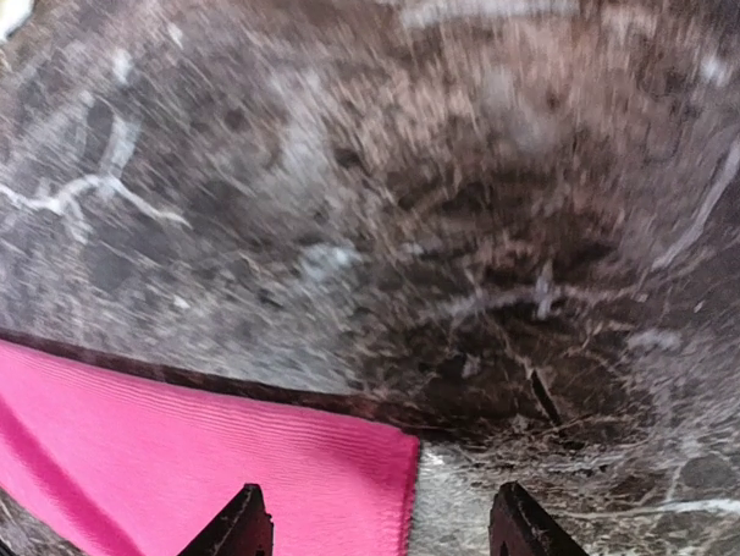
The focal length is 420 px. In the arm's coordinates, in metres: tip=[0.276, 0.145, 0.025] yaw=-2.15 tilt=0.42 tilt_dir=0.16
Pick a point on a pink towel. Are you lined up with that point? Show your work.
Pink towel: pixel (126, 463)
Where the gripper would land: (400, 467)
Offset right in the image ≈ -0.125 m
Offset up in the image ≈ -0.032 m
Image right, in the arm's axes = (cos(yaw), sin(yaw)) = (cos(-2.15), sin(-2.15)) = (-0.547, -0.837)
Image up, in the arm's axes = (-sin(yaw), cos(yaw)) = (0.837, -0.547)
Move = offset right · image right + offset up · image up = -0.125 · (-0.547, -0.837) + (-0.032) · (0.837, -0.547) = (0.042, 0.122) m
New position = tip + move = (0.276, 0.145) + (0.042, 0.122) = (0.318, 0.267) m
Distance to move = √(0.042² + 0.122²) = 0.129 m
Lined up (within 0.02 m)? 0.129 ≥ 0.02, so no
